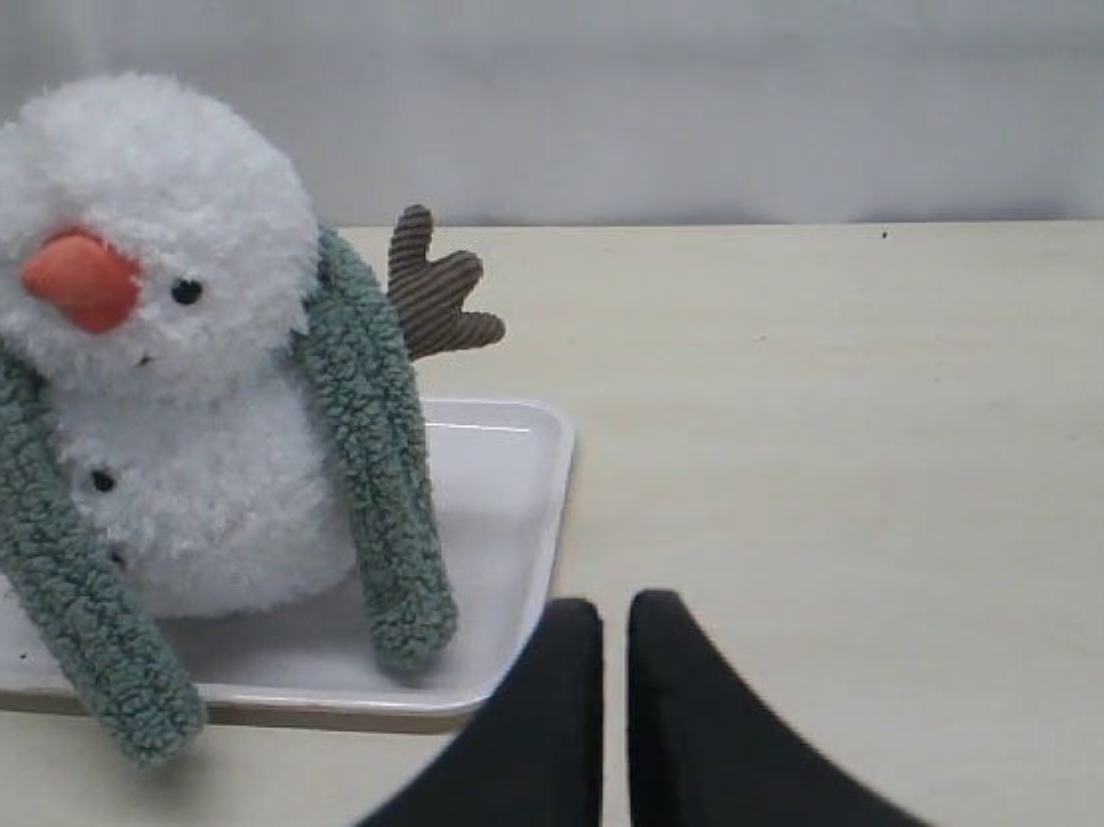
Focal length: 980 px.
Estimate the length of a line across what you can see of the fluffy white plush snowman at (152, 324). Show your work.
Real size ≈ 17.8 cm
Opposite edges: (123, 76), (187, 615)
Apparent size = √((187 − 123)² + (615 − 76)²) = 543 px
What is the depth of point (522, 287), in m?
0.62
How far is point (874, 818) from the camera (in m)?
0.07
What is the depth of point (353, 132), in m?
0.68
